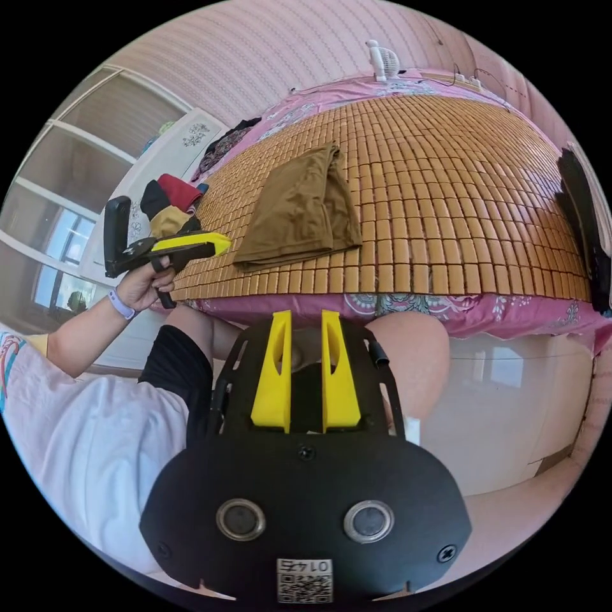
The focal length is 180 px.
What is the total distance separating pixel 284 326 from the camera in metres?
0.101

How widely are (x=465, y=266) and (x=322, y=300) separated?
0.191 m

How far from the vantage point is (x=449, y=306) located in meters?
0.172

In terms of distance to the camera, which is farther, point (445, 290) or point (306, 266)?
point (306, 266)

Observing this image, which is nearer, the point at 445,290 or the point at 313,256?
the point at 445,290

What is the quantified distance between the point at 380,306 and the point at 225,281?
1.008 ft

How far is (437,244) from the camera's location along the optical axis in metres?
0.175

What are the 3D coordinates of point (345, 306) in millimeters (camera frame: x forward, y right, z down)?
(237, 51, -6)

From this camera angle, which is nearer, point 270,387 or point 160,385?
point 270,387

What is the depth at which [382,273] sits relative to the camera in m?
0.203

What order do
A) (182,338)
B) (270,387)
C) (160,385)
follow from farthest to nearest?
(182,338)
(160,385)
(270,387)

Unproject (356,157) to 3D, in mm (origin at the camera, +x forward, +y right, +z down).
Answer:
(263, 94, -296)

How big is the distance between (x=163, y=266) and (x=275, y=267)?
17.3cm

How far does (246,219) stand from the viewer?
0.383 metres

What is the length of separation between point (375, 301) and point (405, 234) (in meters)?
0.096

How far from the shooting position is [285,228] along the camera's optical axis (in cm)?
26.8

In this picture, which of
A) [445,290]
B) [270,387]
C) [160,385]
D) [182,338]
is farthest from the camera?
[182,338]

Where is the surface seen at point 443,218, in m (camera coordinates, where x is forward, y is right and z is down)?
(0.174, 0.175, -0.119)

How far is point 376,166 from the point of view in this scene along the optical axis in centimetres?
23.8

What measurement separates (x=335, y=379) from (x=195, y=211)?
35.65 inches

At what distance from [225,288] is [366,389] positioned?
35.5cm

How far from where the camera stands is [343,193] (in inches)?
9.77

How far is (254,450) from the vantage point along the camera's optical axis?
0.143 feet
